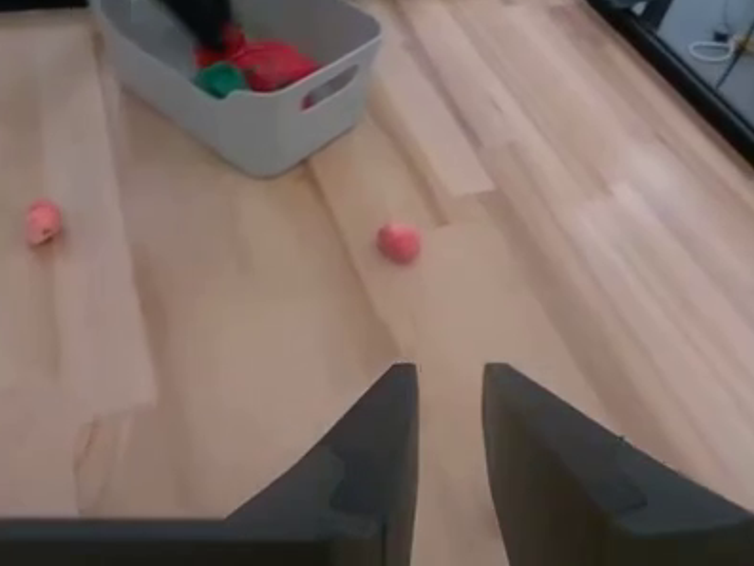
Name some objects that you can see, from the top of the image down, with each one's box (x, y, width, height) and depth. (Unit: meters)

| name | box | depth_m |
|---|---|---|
| red object | [230, 40, 87, 53] | 0.469 |
| green object | [194, 63, 55, 36] | 0.450 |
| red object | [25, 199, 38, 48] | 0.383 |
| red object | [376, 222, 46, 42] | 0.419 |

